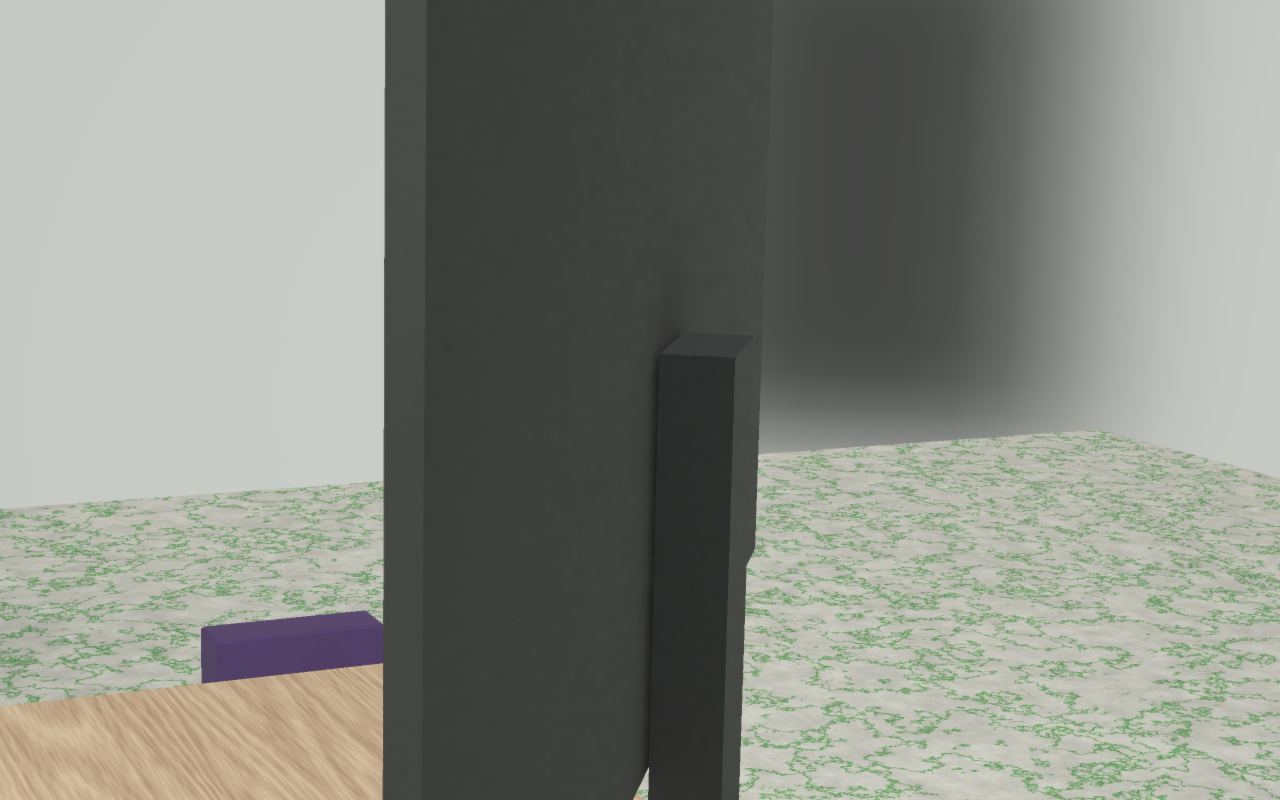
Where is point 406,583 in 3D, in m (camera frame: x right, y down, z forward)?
(-0.045, 0.036, 0.400)

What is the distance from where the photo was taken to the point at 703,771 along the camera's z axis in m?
0.693

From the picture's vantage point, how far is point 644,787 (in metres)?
3.301

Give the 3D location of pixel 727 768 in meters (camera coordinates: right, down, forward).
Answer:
(0.030, 0.126, 0.707)

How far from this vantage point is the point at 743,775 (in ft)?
11.048

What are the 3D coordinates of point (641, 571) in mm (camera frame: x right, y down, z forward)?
(0, 56, 669)

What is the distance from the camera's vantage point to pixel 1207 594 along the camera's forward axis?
4.597 metres

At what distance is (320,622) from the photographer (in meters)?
2.842

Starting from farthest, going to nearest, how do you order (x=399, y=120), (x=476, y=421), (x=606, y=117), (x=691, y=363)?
1. (x=691, y=363)
2. (x=606, y=117)
3. (x=476, y=421)
4. (x=399, y=120)

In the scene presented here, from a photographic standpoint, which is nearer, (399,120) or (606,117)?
(399,120)

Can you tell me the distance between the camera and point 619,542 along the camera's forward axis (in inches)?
24.54

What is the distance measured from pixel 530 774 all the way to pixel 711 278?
332 mm

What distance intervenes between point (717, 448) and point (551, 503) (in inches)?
6.44

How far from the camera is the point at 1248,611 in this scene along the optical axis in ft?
14.635

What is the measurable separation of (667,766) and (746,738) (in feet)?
9.506

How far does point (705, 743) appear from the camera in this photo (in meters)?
0.692

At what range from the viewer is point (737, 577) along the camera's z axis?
70.8 centimetres

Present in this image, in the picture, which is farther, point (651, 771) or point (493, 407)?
point (651, 771)

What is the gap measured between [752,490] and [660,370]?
0.333 metres

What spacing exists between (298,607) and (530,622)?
3893mm

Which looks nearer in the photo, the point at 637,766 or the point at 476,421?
the point at 476,421

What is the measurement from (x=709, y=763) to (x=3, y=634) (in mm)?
3625

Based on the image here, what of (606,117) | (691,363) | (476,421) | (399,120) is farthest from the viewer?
(691,363)
